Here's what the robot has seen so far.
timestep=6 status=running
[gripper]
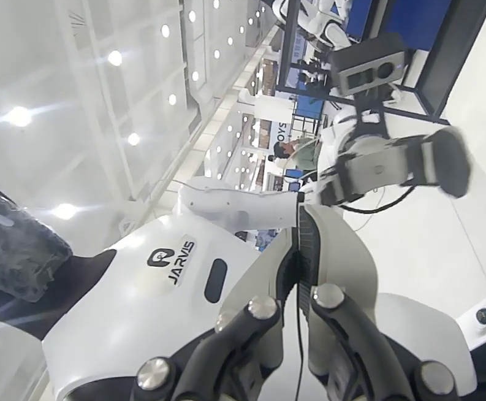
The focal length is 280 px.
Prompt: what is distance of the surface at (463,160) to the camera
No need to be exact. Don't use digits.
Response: Two hundred millimetres.

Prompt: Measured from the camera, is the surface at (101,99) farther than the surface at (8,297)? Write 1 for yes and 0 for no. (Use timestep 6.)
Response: 1

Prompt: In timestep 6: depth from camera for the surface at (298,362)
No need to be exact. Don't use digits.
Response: Three hundred sixty-seven millimetres.

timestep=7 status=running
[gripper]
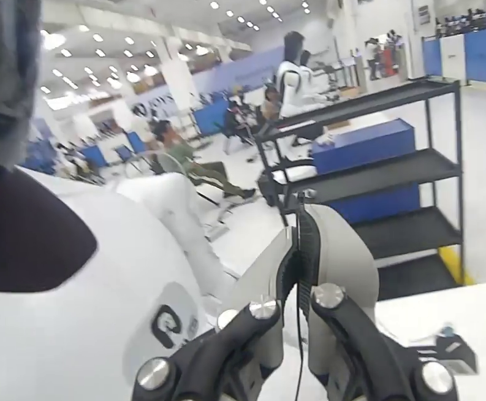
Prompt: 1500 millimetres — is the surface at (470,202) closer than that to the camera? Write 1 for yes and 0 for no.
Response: 0

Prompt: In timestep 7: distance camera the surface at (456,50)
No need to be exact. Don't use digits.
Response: Four thousand three hundred twenty-four millimetres.

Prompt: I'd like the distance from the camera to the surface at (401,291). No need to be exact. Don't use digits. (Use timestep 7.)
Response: One thousand two hundred fifty-three millimetres.

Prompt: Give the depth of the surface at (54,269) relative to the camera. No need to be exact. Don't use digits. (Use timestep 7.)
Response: Two hundred fifty-one millimetres.

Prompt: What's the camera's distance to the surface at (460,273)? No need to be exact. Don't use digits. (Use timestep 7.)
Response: One thousand two hundred thirty-eight millimetres.

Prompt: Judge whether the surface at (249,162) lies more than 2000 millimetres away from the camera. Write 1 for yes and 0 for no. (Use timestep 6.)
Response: 1

